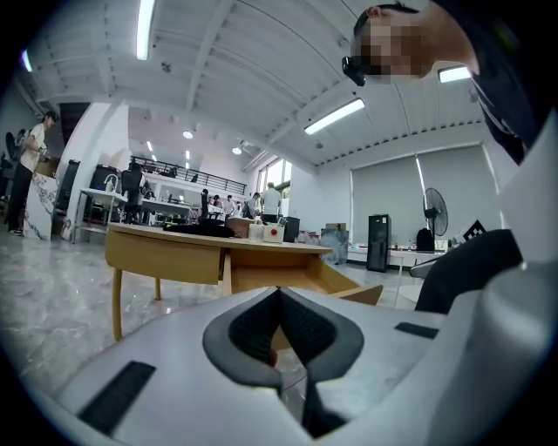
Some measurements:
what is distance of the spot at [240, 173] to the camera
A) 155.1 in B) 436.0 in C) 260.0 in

C

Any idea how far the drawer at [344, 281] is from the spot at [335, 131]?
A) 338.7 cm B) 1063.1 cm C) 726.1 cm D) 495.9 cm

A

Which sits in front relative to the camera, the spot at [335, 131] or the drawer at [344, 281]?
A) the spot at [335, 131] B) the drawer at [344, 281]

B

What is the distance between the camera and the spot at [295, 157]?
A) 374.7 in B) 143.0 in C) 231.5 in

B

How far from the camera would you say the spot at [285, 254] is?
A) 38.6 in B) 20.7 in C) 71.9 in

B

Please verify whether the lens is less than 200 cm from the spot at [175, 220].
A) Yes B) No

B

